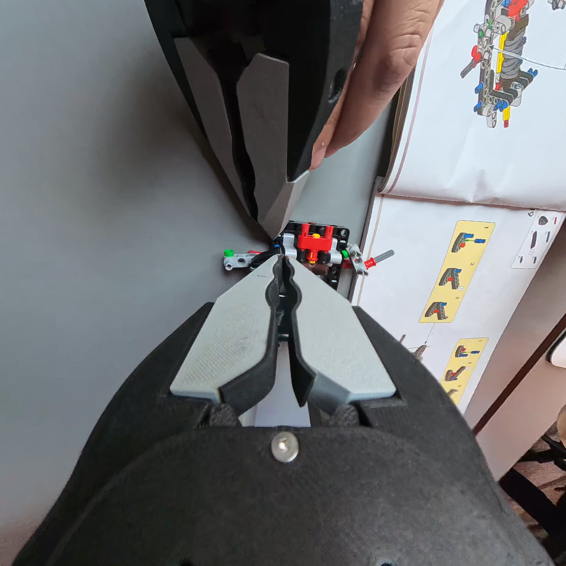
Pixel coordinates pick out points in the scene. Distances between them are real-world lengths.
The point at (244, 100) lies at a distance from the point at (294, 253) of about 90 mm.
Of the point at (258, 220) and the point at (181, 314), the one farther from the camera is the point at (181, 314).
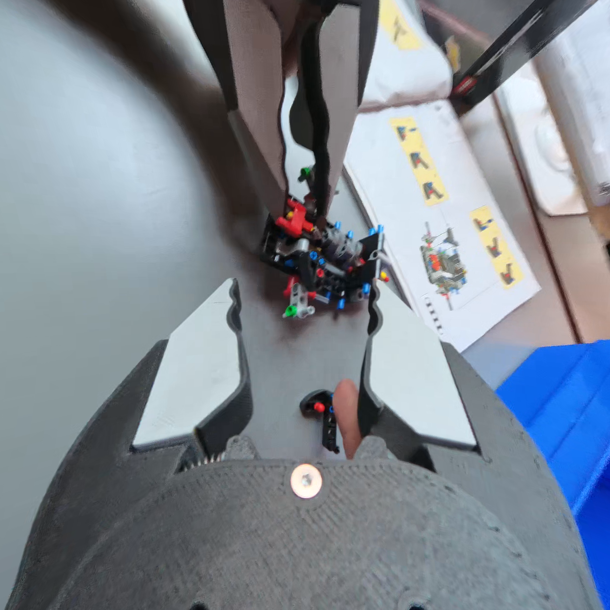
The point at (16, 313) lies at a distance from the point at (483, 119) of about 513 mm.
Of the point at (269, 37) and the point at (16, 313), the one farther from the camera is the point at (16, 313).
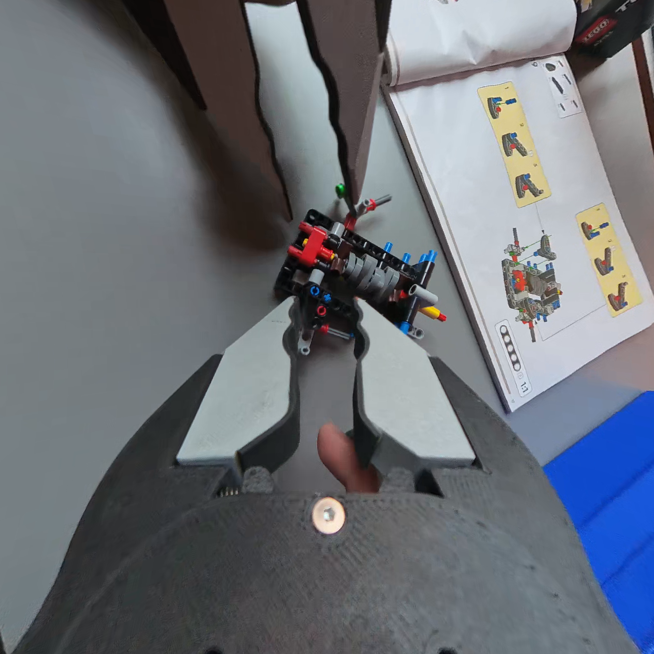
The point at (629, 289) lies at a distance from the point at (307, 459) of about 327 mm.
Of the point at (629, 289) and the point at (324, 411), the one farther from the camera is the point at (629, 289).
